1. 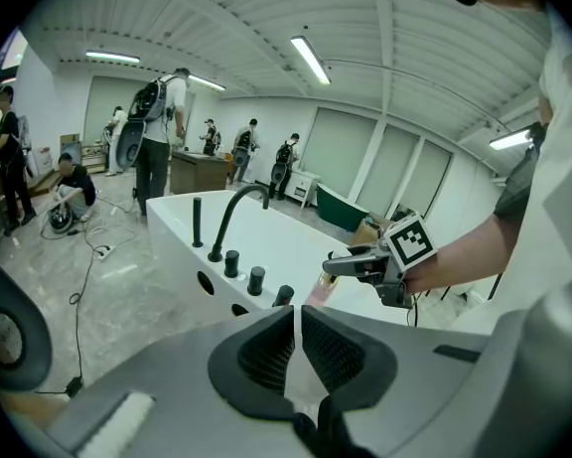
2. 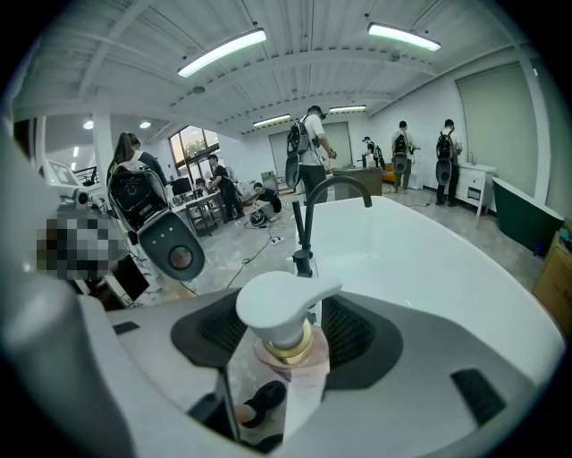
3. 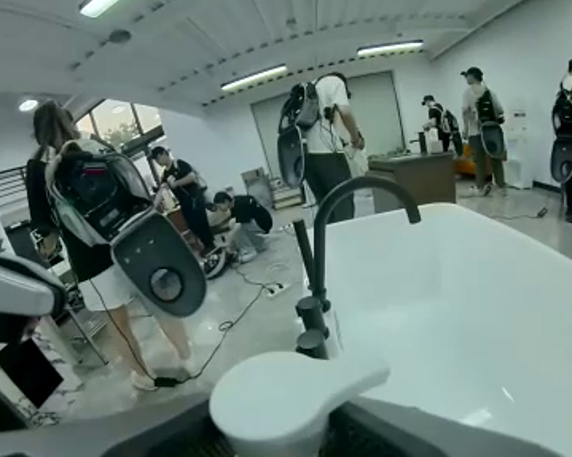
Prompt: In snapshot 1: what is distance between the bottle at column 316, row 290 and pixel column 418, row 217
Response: Best guess: 0.231 m.

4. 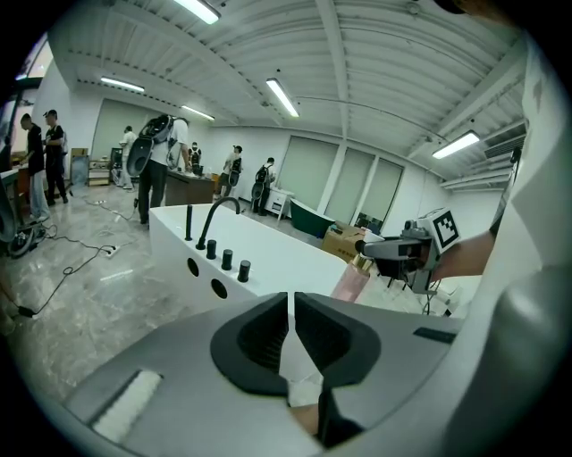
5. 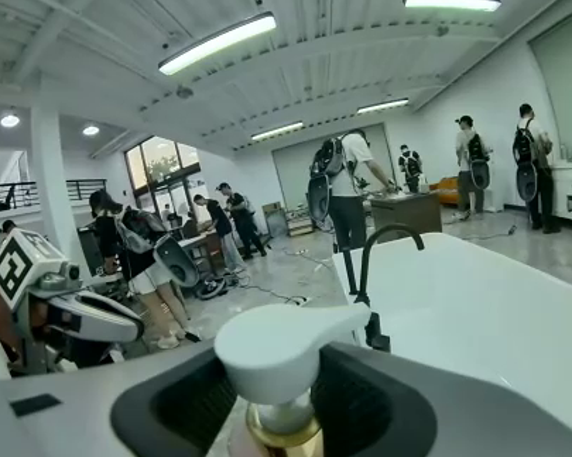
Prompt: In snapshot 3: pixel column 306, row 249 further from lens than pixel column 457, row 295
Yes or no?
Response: no

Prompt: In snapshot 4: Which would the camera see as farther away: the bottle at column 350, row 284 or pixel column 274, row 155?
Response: Pixel column 274, row 155 is the farther one.

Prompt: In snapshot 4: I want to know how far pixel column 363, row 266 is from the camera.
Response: The depth is 0.222 m.

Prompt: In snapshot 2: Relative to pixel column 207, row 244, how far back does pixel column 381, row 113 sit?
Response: Around 1.247 m deeper.

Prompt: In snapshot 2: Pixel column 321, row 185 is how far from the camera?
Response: Its depth is about 0.374 m.

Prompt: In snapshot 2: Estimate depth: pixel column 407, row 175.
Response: I'd estimate 2.668 m.

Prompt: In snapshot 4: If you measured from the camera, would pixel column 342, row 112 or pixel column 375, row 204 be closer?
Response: Pixel column 342, row 112 is in front.

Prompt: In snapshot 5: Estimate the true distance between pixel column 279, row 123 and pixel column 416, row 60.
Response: It's about 3.077 m.

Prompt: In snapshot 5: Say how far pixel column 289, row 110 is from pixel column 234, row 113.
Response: I'd say 1.227 m.

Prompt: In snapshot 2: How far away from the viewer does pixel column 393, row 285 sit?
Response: I'd estimate 0.704 m.

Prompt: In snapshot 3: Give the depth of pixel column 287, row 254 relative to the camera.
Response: Roughly 2.508 m.

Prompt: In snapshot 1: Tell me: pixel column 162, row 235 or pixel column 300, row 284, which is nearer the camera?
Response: Pixel column 300, row 284, by the look of it.

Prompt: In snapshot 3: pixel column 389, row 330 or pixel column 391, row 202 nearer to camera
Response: Pixel column 389, row 330 is closer.

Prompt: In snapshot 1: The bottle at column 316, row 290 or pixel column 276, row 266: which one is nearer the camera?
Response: Going with the bottle at column 316, row 290.

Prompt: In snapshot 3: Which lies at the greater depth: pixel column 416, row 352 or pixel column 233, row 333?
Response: It would be pixel column 233, row 333.

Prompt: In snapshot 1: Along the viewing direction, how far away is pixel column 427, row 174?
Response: About 2.451 m from the camera.

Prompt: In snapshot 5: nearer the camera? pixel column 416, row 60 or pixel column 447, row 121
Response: Going with pixel column 416, row 60.

